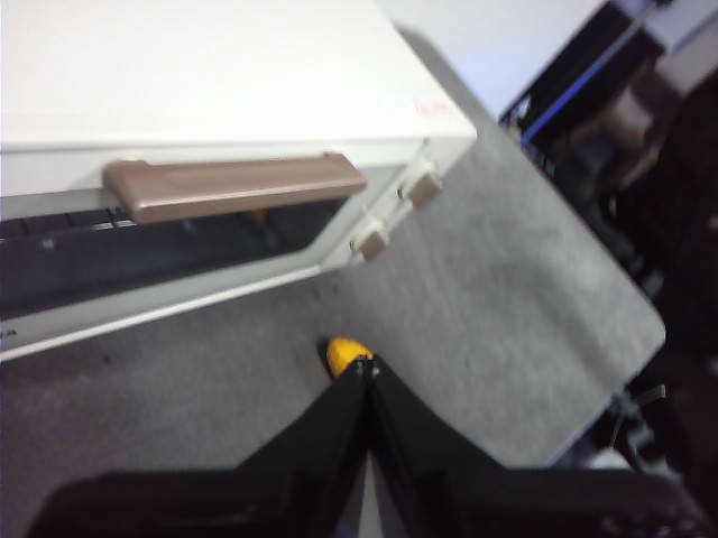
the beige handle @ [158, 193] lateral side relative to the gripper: Left.
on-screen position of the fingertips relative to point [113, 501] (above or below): Above.
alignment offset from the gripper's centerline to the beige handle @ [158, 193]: 85 millimetres to the left; 28 millimetres up.
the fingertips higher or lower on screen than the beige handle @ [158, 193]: Lower.
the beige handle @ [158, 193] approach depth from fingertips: 98 millimetres.
